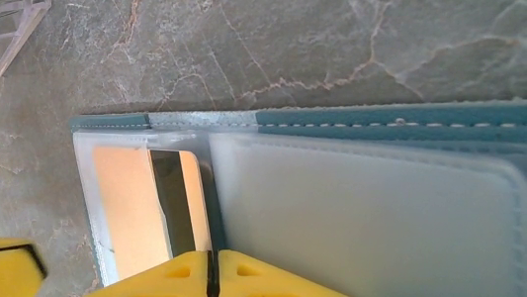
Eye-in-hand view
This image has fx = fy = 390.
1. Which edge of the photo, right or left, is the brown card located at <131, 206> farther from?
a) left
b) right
b
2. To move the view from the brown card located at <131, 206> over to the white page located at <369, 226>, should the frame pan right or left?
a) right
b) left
a
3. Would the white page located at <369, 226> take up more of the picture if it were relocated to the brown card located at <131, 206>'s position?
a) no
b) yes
a
